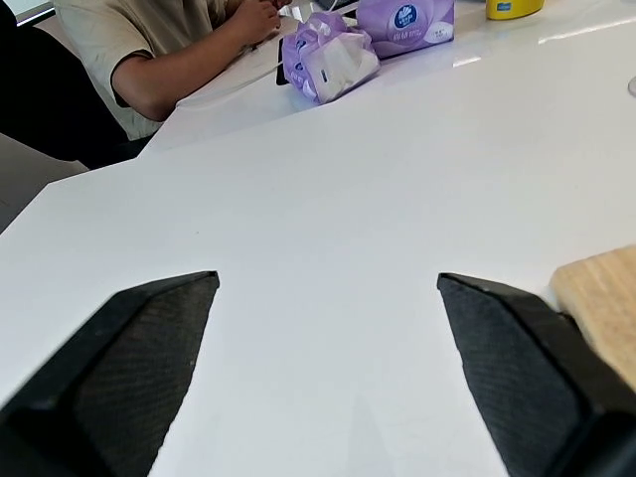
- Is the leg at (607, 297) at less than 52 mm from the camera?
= no
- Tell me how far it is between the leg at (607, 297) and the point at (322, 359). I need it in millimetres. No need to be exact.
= 134
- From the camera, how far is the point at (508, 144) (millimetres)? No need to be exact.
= 234
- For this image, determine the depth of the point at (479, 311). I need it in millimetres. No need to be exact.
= 73
